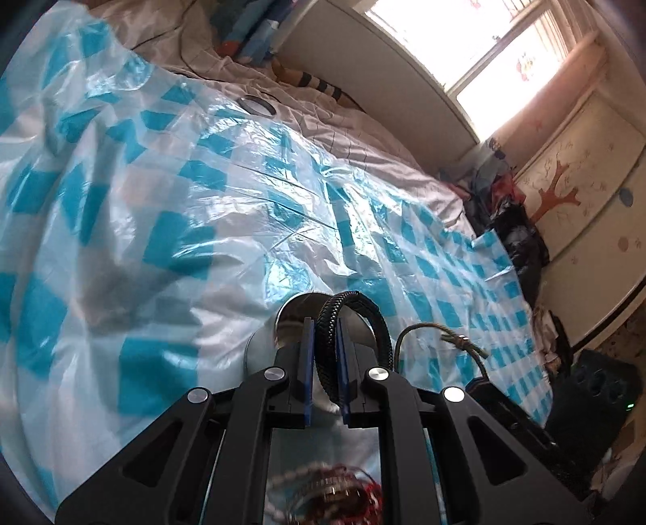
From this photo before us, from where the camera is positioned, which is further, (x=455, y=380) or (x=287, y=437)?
(x=455, y=380)

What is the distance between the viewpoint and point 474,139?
1082 mm

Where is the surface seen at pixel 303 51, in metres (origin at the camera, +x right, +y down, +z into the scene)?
(-0.065, -0.782, 0.677)

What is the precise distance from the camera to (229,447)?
45 mm

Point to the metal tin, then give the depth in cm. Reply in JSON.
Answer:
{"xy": [283, 323], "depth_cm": 15.9}

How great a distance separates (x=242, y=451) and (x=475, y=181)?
147.6 cm

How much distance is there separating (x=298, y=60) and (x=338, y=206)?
2.394 ft

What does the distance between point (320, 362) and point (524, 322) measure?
91.7 cm

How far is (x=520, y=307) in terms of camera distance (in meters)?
0.673

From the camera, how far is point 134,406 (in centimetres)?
10.2

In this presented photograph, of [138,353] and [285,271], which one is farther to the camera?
[285,271]

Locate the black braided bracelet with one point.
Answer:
(355,323)

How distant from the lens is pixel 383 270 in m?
0.341

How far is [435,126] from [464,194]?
37.3cm

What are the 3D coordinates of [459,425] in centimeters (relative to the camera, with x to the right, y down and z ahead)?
(3.8, 4.4, 5.0)

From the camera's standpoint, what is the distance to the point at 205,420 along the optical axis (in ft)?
0.180

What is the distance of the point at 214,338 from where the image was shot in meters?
0.163

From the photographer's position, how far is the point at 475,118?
1.034m

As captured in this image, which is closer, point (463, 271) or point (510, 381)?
point (510, 381)
